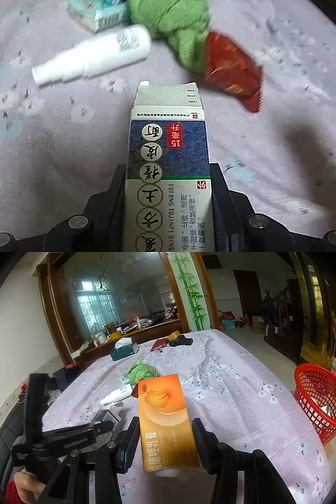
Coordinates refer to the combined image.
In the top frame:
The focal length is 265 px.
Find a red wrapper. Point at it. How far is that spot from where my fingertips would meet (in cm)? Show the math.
Where the fingertips would meet: at (168, 172), depth ≈ 13.1 cm
Red wrapper: at (230, 71), depth ≈ 18.7 cm
Ahead = object depth − fingertip depth = 18.7 − 13.1 = 5.6 cm
Right of the fingertips ≈ 4.5 cm
Down from the fingertips ≈ -5.8 cm
Total distance = √(ahead² + right² + down²) = √(5.6² + 4.5² + (-5.8)²) = 9.2 cm
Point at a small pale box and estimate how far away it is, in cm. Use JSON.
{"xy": [97, 10], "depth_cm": 24.1}
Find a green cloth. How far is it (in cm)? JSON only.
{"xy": [170, 10], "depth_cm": 21.4}
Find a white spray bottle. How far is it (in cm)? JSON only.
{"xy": [96, 59], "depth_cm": 19.6}
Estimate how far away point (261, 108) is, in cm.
21.7
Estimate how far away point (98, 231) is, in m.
0.074
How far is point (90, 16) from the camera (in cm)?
23.8
